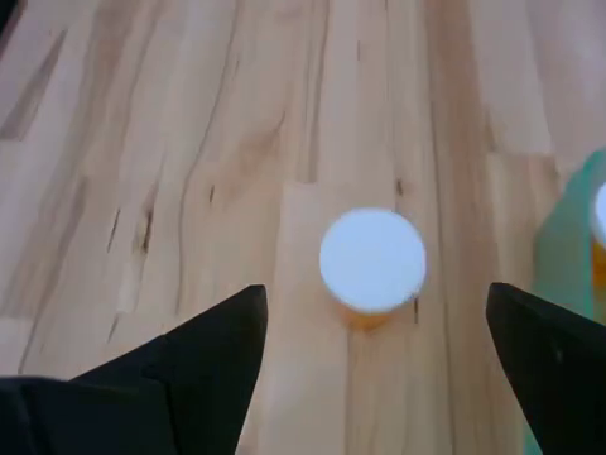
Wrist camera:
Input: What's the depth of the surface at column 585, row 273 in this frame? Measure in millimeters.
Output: About 161mm.
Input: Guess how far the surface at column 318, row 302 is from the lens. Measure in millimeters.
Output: About 228mm.
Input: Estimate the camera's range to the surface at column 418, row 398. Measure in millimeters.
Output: About 203mm.
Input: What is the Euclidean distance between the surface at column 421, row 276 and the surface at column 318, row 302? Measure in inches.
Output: About 3.1in.
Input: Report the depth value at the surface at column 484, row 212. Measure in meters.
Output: About 0.240m.
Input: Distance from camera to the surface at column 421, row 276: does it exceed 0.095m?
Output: Yes.
